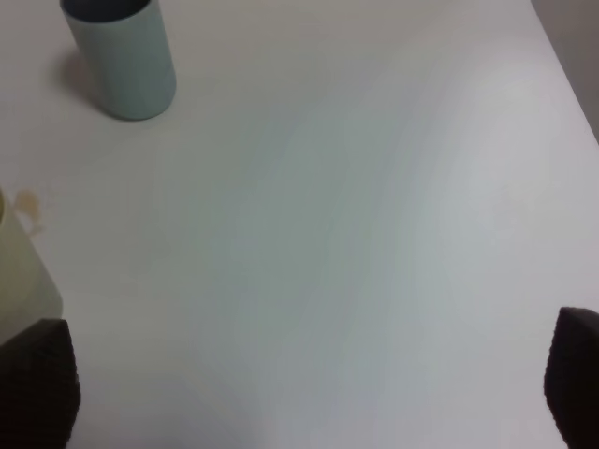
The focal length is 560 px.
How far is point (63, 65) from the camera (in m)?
0.510
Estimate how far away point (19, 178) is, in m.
0.433
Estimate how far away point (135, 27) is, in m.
0.391
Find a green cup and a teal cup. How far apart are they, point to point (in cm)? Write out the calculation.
Green cup: at (18, 271), depth ≈ 29.8 cm
Teal cup: at (123, 57), depth ≈ 40.5 cm
Difference across the image ≈ 14.6 cm
Depth difference = 40.5 - 29.8 = 10.7 cm
Distance = sqrt(difference across the image^2 + depth difference^2) = sqrt(14.6^2 + 10.7^2) = 18.1 cm
